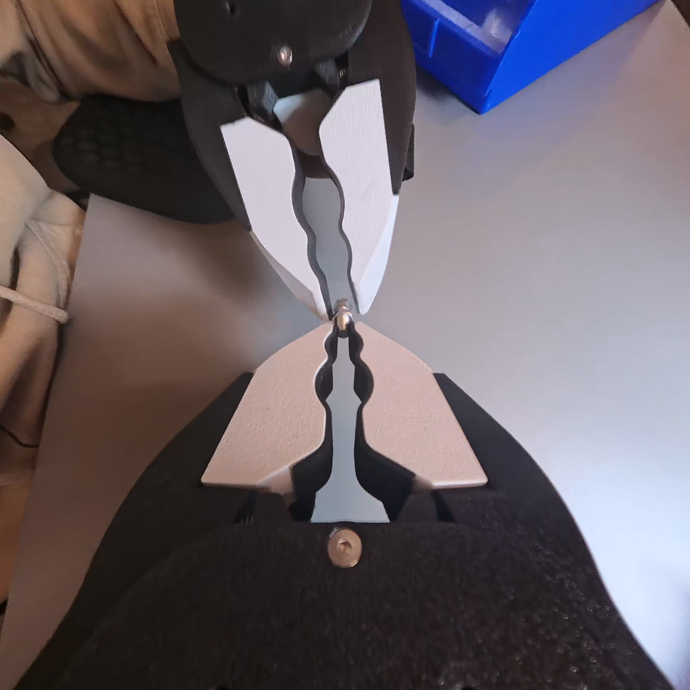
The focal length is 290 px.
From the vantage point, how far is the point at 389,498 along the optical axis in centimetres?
7.2

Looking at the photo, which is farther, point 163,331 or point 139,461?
point 163,331

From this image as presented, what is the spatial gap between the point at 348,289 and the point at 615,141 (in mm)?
258

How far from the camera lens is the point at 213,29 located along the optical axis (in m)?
0.106

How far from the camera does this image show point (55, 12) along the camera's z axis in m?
0.201

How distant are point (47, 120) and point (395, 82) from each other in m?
0.344

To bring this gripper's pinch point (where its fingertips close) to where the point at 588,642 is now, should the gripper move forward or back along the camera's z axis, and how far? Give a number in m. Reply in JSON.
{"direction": "back", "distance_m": 0.104}

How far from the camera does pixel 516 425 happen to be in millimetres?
179

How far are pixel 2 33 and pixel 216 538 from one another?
0.372 metres

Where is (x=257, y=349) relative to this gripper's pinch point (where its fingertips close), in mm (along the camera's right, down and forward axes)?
(-59, 12, 54)

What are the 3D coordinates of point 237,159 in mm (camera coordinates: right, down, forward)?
(-45, -78, 122)

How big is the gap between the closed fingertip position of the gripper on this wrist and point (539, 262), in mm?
165

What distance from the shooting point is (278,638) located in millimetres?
40

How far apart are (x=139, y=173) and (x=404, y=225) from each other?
20.7cm

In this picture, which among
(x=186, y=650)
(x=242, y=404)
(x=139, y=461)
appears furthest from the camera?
(x=139, y=461)

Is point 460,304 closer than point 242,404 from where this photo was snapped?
No

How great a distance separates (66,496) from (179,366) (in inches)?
3.83

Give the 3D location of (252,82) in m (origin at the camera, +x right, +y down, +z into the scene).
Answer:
(-0.036, -0.102, 0.113)

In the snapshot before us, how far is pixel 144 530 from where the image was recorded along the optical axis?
0.055 metres

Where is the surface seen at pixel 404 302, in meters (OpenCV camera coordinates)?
(0.042, -0.030, 0.206)

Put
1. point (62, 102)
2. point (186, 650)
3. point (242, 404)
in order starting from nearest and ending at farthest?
1. point (186, 650)
2. point (242, 404)
3. point (62, 102)

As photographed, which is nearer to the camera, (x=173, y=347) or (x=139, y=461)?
(x=139, y=461)

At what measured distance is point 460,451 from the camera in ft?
0.231

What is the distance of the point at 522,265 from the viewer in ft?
0.692

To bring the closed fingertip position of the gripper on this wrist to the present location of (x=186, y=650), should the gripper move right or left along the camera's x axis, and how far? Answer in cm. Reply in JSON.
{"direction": "left", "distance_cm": 2.1}

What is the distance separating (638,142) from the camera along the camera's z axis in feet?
0.785

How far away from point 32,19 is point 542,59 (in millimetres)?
387
